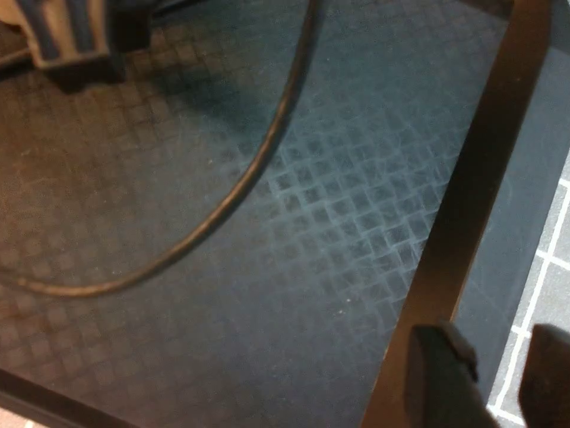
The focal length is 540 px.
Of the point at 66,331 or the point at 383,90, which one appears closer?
the point at 66,331

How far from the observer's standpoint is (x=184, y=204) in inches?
10.13

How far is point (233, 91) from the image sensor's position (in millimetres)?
270

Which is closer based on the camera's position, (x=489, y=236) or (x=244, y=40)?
(x=489, y=236)

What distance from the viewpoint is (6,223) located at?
0.25 m

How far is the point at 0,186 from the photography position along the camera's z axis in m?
0.25

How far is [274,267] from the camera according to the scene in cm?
25.6

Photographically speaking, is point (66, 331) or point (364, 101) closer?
point (66, 331)

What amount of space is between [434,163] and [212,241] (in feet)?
0.39

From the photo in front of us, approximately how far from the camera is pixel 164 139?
262mm

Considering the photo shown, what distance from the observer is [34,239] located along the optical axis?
0.812 ft

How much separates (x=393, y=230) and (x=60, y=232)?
6.19 inches

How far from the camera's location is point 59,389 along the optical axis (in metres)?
0.24

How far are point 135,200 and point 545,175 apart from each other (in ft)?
0.62

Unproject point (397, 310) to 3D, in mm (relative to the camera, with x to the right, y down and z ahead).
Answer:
(54, 46, 257)

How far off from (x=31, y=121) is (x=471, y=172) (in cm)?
21.1

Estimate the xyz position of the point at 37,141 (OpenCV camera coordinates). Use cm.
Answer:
(-11.6, -3.4, 25.6)

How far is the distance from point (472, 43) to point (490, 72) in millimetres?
18

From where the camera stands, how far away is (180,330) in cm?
24.6

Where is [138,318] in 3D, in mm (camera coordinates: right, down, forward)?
(-67, 48, 246)

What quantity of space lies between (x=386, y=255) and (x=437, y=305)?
0.117 feet
